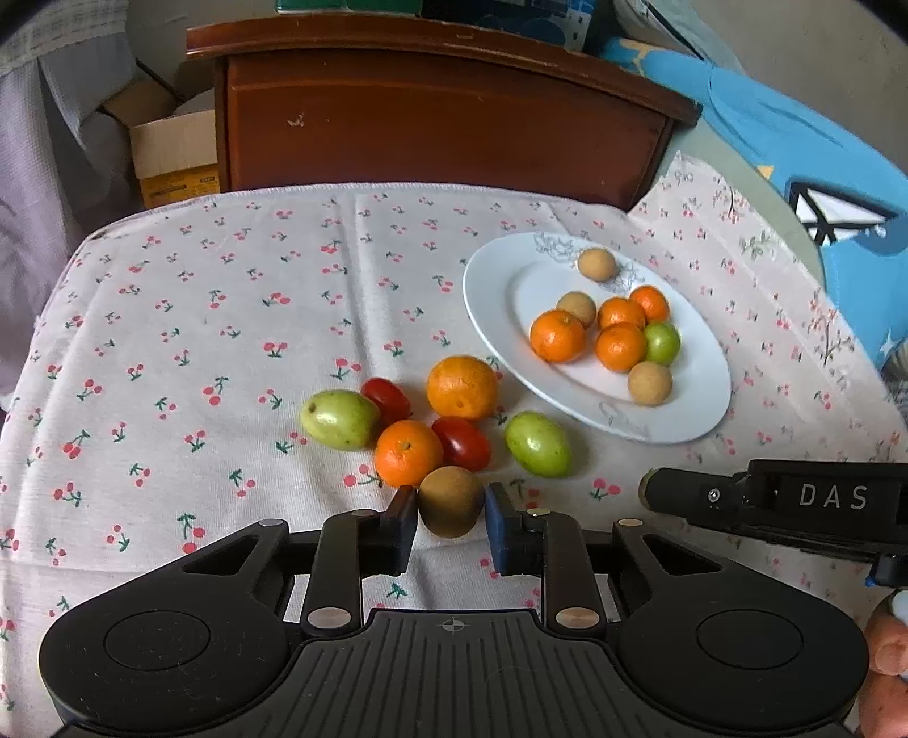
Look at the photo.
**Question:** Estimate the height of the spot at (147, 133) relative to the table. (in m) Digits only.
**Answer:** 0.048

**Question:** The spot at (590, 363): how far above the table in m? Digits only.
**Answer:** 0.000

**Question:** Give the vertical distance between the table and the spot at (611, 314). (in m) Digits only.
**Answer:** 0.022

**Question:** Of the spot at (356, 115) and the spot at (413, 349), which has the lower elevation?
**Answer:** spot at (413, 349)

